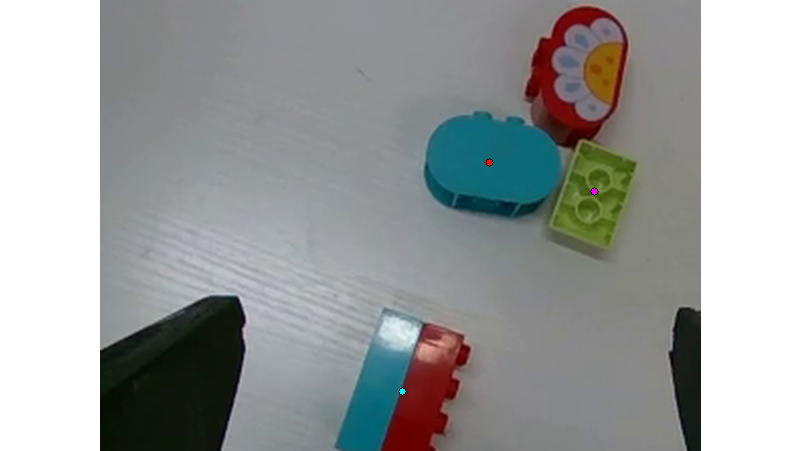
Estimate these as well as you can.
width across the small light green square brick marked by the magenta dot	33 mm.
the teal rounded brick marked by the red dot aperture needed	45 mm.
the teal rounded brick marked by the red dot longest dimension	63 mm.
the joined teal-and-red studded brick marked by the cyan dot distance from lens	344 mm.
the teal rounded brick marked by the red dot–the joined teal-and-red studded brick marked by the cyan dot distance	111 mm.
